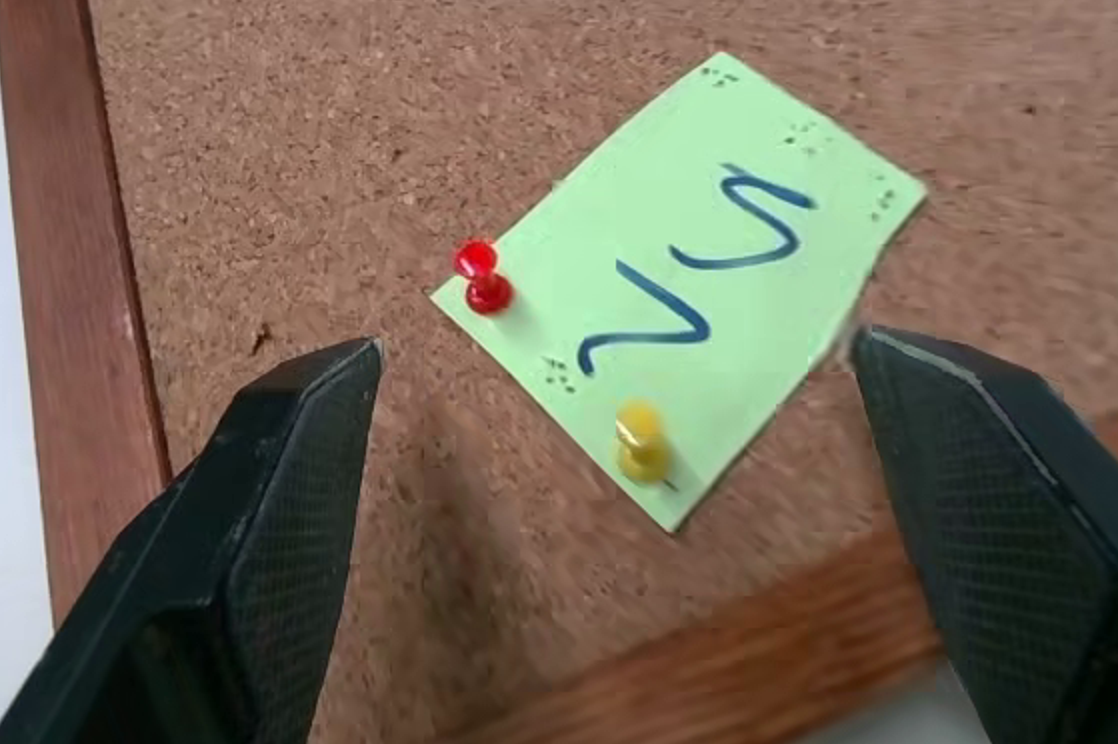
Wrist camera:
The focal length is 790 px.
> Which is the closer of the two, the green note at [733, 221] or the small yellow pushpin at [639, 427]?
the small yellow pushpin
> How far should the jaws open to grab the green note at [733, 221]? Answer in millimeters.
53 millimeters
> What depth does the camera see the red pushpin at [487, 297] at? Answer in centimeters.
12.8 centimeters
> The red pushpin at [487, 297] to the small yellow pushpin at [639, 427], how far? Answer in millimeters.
33 millimeters
